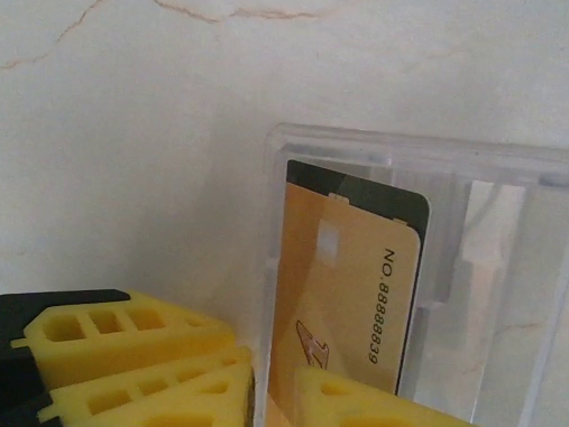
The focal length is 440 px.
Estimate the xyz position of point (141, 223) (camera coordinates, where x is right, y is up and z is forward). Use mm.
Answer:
(-50, -4, 152)

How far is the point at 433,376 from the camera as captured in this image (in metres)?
0.130

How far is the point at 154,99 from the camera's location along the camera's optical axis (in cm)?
14.1

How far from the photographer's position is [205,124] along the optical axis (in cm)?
13.8

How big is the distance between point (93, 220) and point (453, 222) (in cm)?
12.1

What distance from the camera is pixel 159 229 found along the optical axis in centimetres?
15.0

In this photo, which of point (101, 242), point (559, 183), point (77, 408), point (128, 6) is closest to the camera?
point (77, 408)

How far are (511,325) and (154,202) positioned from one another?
0.115 metres

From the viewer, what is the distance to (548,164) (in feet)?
0.367

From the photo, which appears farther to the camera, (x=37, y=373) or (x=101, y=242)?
(x=101, y=242)

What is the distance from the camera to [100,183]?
15.4cm

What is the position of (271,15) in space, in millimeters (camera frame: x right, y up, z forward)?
(-4, 56, 126)

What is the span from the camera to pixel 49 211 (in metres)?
0.164

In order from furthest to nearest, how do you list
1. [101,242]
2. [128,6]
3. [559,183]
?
[101,242]
[128,6]
[559,183]

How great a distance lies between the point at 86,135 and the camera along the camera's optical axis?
15.2 cm

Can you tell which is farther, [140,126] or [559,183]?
[140,126]

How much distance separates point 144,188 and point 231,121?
4.0cm

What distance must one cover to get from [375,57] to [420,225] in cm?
5.4

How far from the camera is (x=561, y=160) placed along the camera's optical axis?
0.363ft

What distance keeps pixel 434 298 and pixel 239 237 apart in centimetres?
6.2

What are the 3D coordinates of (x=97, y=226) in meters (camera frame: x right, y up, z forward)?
(-0.068, -0.005, 0.158)

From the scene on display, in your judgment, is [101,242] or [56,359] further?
[101,242]

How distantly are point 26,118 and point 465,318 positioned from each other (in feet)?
0.535
